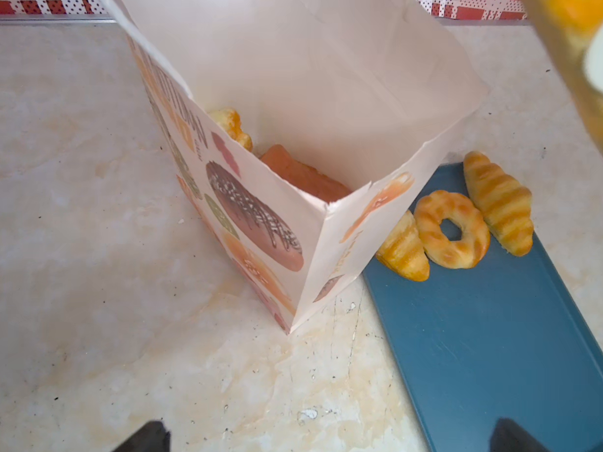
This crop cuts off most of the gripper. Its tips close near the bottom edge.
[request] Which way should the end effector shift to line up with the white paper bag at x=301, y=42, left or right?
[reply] left
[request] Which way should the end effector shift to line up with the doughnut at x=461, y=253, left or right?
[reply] right
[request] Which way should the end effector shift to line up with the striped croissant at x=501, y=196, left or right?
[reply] right
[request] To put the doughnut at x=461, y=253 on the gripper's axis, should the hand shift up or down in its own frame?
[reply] down
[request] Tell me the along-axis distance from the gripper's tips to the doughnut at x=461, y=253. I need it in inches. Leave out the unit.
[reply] 12
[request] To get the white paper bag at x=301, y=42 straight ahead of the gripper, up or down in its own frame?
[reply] up
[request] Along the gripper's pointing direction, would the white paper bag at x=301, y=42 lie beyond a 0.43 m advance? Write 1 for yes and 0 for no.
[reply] 0
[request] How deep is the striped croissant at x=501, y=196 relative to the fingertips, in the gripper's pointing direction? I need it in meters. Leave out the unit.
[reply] 0.36
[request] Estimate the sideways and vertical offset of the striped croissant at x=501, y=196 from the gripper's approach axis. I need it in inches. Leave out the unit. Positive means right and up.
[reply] 9, -2
